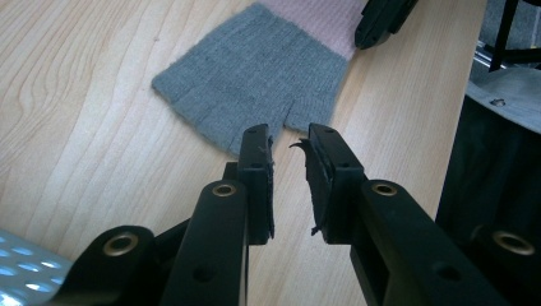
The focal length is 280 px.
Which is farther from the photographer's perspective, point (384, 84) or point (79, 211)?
point (384, 84)

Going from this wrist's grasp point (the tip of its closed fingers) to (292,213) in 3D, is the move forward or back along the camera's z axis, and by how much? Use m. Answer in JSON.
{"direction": "forward", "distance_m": 0.071}

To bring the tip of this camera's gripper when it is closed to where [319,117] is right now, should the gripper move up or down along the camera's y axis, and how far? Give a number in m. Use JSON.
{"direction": "up", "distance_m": 0.021}

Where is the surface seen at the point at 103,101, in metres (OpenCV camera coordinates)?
(-0.109, -0.034, 0.180)

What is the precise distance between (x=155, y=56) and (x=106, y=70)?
0.033m

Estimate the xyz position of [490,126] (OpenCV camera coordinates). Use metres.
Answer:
(0.179, -0.021, 0.224)

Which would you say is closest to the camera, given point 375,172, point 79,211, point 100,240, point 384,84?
point 100,240

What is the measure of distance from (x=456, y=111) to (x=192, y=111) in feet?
0.668

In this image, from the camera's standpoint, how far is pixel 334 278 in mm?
171

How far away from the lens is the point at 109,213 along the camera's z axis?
162 mm

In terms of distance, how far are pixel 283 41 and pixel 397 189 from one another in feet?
0.554

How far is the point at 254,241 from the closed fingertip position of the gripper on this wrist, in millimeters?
39

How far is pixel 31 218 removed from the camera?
156mm

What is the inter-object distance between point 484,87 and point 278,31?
0.189m

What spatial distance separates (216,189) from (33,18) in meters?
0.211

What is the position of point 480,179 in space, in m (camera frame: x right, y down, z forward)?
(0.158, 0.020, 0.206)

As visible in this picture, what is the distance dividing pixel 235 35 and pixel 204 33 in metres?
0.023

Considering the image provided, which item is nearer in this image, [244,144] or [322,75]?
[244,144]

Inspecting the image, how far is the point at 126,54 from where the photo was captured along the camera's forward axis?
0.192m

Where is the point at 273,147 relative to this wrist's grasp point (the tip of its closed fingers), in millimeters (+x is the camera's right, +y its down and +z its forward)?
(-3, 1, 81)

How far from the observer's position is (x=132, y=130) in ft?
0.583

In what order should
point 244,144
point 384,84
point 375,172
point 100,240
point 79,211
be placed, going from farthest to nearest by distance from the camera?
point 384,84
point 375,172
point 79,211
point 244,144
point 100,240

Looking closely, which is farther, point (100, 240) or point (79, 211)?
point (79, 211)

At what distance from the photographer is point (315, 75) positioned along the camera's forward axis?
20.8cm

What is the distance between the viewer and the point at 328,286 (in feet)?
0.557

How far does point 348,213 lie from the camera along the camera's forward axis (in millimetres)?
83

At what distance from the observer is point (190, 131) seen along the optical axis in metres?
0.183
